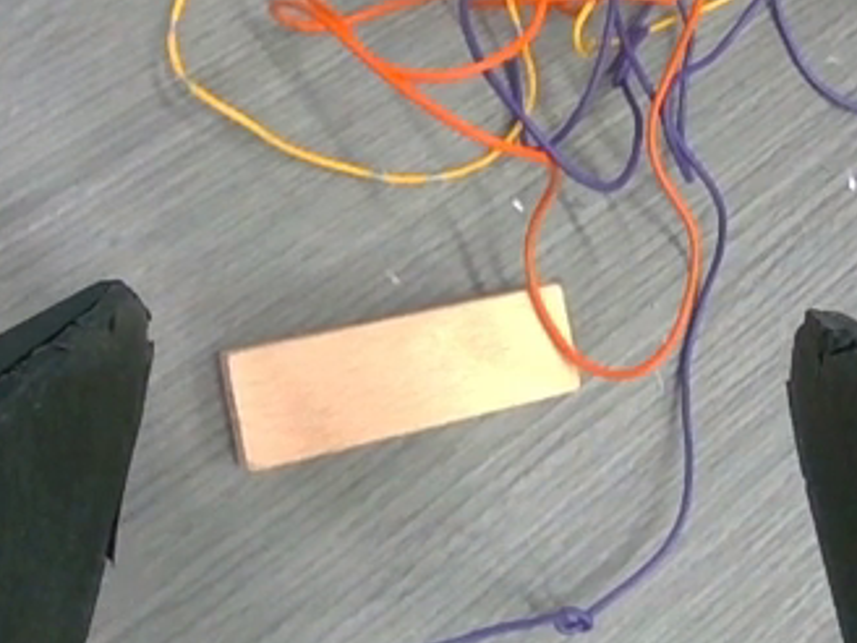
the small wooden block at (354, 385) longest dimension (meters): 0.071
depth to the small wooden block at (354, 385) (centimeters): 23.5
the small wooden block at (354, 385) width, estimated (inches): 0.9
